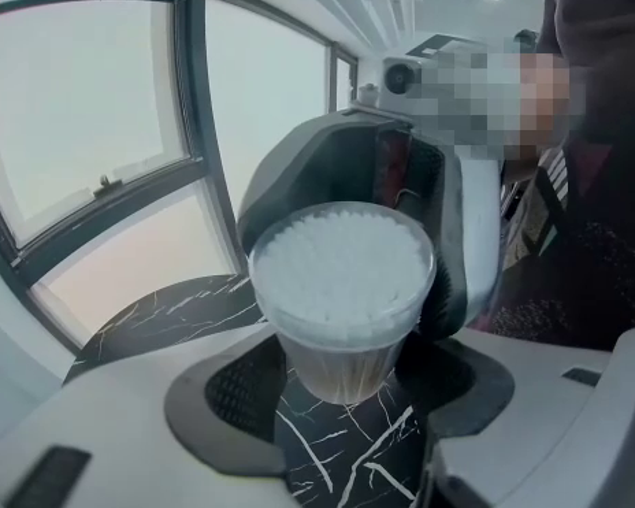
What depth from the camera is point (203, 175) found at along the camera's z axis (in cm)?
88.4

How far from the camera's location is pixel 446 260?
0.050 metres

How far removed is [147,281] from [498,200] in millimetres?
1144

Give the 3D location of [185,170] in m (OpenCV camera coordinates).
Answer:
(-0.590, -0.348, 0.792)

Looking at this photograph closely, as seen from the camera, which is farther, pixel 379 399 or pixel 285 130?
pixel 285 130

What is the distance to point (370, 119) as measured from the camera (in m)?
0.101

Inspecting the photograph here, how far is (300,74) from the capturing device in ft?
4.266

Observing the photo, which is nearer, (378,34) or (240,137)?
(240,137)

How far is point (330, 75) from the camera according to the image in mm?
1638

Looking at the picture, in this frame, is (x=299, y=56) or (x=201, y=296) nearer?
(x=201, y=296)

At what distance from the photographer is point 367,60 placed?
2064mm

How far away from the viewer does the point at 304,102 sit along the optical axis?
1.483 metres

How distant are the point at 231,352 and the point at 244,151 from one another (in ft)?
4.154

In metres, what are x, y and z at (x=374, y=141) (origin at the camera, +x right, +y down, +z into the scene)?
(0.031, -0.062, 0.102)

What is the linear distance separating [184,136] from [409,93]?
1022mm

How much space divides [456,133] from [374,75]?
3303 millimetres

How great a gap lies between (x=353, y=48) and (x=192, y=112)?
2.131 meters

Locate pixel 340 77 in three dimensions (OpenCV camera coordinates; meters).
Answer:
(0.229, -2.057, 1.889)

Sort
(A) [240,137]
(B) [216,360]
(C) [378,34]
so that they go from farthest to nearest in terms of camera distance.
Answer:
(C) [378,34]
(A) [240,137]
(B) [216,360]

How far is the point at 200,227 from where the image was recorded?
103.3 cm

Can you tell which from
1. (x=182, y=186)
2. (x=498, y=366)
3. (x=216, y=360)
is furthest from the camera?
(x=182, y=186)

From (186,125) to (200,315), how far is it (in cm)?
78.3

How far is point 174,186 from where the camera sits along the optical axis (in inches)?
30.47
